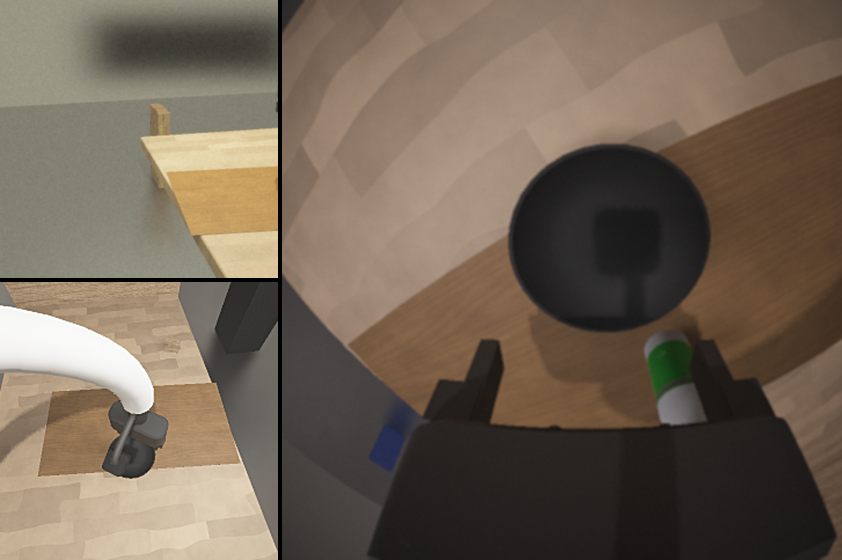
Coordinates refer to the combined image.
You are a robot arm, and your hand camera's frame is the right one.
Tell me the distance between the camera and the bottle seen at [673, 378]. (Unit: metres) 0.217
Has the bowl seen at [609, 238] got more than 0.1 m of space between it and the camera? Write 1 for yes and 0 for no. 1
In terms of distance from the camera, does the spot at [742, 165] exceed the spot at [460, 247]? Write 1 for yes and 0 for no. 0
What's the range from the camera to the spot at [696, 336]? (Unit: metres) 0.270
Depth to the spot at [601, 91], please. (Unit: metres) 0.177
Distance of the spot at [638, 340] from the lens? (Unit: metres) 0.274
